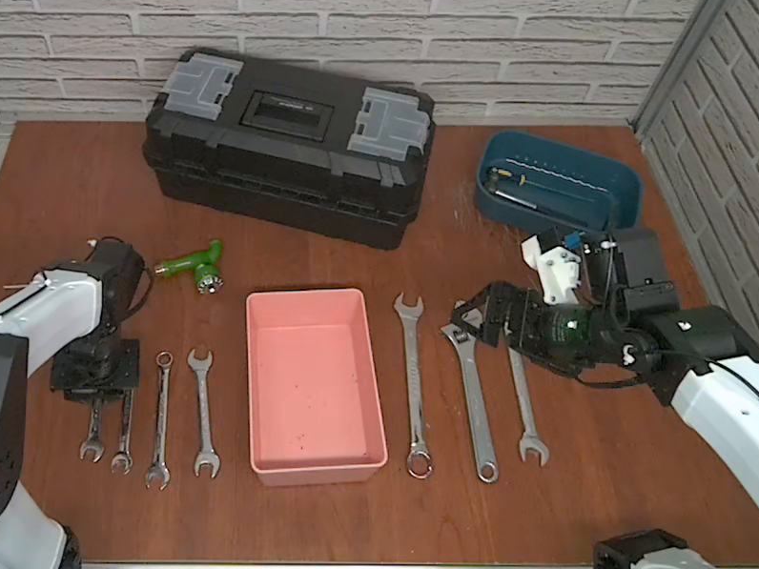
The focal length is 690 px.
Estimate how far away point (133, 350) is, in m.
0.853
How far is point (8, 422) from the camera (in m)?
0.481
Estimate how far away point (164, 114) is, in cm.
99.6
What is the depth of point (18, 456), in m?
0.505
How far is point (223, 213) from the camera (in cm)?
110.1
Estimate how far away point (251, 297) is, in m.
0.913
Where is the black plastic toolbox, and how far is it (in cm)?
(231, 135), 97.2 cm
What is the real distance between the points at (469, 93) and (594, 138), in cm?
23.2
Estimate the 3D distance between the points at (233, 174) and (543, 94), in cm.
59.9
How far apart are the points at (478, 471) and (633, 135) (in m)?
0.719
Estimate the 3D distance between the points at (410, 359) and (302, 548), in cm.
27.7
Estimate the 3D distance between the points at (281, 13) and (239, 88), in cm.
15.9
